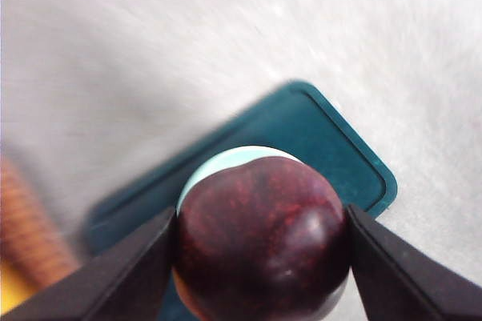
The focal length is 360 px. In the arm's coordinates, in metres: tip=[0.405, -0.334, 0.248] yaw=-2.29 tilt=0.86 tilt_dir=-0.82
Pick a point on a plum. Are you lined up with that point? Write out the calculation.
Plum: pixel (262, 250)
Spot straight below the gripper: (265, 216)
Offset right in the image ≈ -0.003 m
Offset up in the image ≈ -0.015 m
Image right, in the arm's axes = (cos(yaw), sin(yaw)) = (cos(-2.29), sin(-2.29)) = (-0.659, -0.752)
Image up, in the arm's axes = (-sin(yaw), cos(yaw)) = (0.752, -0.659)
Move = offset right × image right + offset up × image up = -0.003 × (-0.659, -0.752) + (-0.015) × (0.752, -0.659) = (-0.009, 0.012) m
Target = tip + move = (0.405, -0.334) + (-0.009, 0.012) = (0.396, -0.322) m
Distance to move = √((-0.009)² + 0.012²) = 0.015 m
Lined up (within 0.02 m)? 0.015 < 0.02, so yes
